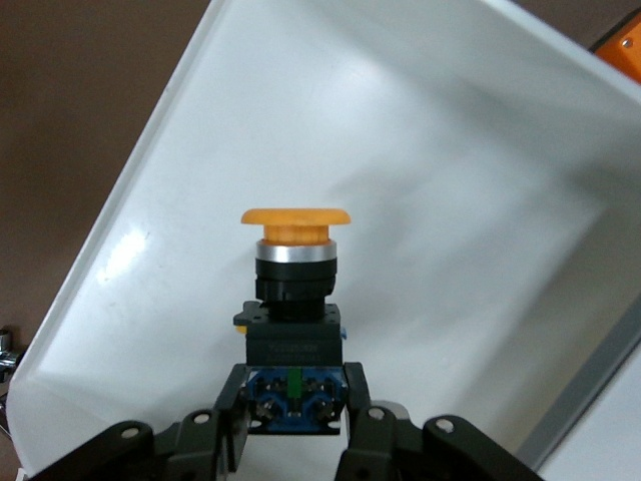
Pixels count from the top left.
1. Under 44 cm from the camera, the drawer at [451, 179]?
yes
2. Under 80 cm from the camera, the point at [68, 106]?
yes
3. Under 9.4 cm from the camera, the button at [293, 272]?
no
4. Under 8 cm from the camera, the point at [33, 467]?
no
